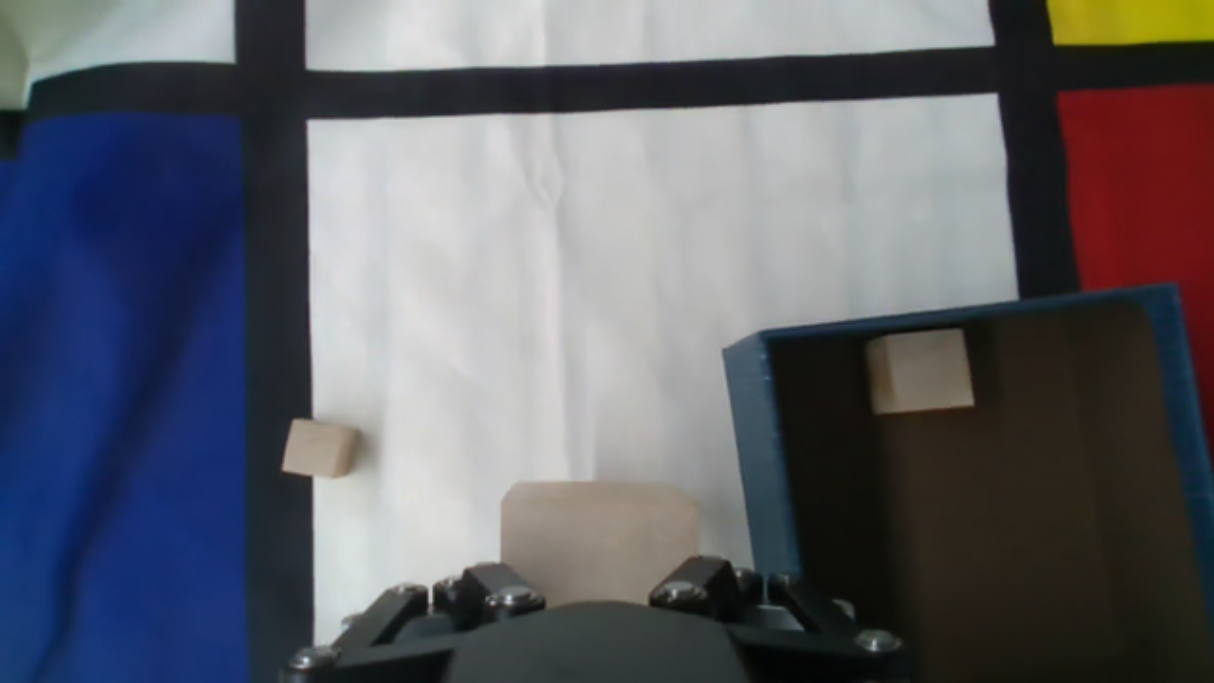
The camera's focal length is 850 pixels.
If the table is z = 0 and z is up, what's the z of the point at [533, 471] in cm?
0.0
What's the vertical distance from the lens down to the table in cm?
35.0
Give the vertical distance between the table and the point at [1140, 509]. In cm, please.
2.9
